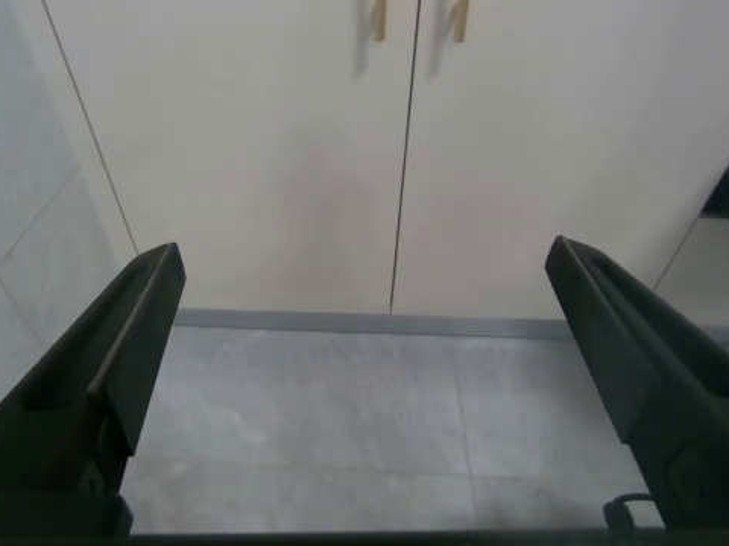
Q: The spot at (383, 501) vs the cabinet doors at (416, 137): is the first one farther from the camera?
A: Yes
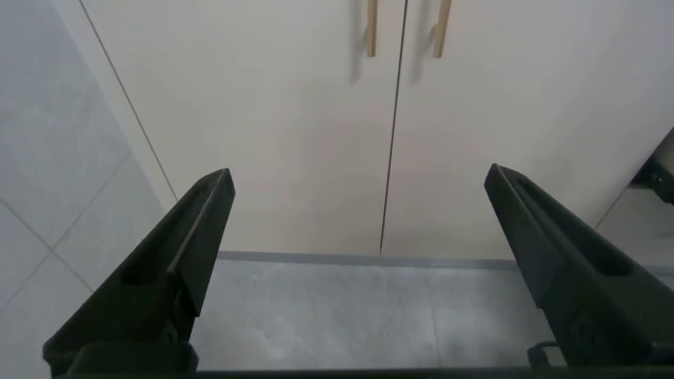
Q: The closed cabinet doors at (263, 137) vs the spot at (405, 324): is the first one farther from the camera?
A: No
